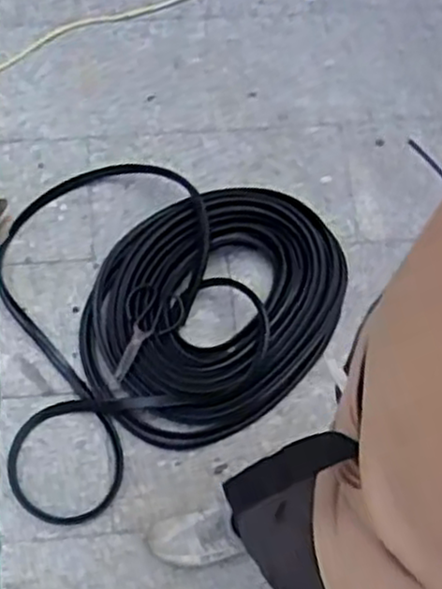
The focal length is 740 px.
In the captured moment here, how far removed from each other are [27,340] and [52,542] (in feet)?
1.397

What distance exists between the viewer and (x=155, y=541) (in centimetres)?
141.0

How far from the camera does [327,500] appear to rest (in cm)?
61.3

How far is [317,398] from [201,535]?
0.392m

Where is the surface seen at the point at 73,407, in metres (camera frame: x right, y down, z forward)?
(-0.309, 0.240, 1.510)

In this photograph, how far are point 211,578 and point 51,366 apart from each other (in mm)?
550

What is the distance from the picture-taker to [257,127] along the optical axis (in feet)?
5.893

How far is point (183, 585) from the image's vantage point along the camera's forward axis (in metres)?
1.434

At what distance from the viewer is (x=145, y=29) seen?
182.8cm

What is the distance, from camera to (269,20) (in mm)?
1863

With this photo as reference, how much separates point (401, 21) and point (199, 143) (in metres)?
0.563

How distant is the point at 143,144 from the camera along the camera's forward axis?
1745 millimetres

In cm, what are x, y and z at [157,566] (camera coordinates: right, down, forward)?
(-12.8, 55.1, 142.9)

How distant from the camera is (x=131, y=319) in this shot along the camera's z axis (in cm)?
154.5

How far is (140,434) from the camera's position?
4.882 ft

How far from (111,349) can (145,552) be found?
42.3 cm

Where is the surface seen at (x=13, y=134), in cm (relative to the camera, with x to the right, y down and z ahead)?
(-48.1, -36.2, 173.8)
